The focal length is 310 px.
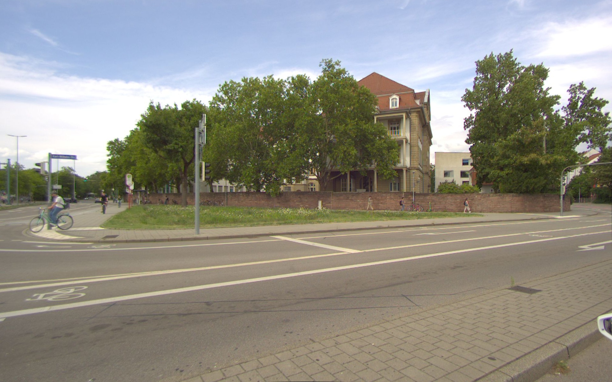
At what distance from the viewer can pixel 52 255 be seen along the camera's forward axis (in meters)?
8.75

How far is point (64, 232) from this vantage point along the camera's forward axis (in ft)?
44.8

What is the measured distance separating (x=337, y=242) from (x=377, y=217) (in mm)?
11780

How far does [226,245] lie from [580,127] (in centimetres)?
4448

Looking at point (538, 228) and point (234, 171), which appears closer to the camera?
point (538, 228)

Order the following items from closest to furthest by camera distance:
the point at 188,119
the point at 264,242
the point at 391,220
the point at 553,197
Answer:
1. the point at 264,242
2. the point at 391,220
3. the point at 188,119
4. the point at 553,197

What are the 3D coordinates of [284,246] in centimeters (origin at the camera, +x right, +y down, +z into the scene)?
(-71, 180, 1061)

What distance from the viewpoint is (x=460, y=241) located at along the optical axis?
11.4m

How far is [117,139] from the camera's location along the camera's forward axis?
64.6 m

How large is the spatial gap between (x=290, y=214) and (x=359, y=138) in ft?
71.8

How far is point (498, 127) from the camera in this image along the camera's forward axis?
45226 mm

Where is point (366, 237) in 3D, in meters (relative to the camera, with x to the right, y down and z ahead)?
(2.51, 1.86, 13.09)

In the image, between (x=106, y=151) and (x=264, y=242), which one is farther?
(x=106, y=151)

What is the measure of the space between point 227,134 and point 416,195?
25.6 m

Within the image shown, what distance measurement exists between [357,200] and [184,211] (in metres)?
23.7

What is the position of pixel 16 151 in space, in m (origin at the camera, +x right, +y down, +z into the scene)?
(-52.88, -6.85, 57.74)

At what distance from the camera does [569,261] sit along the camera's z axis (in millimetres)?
7294

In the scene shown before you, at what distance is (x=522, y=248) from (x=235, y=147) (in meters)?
44.6

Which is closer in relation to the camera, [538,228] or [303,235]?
[303,235]

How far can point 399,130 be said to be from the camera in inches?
2014

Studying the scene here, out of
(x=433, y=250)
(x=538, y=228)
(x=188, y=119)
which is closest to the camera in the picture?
(x=433, y=250)

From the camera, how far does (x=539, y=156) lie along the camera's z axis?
3699 cm

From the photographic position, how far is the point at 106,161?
63.1 m
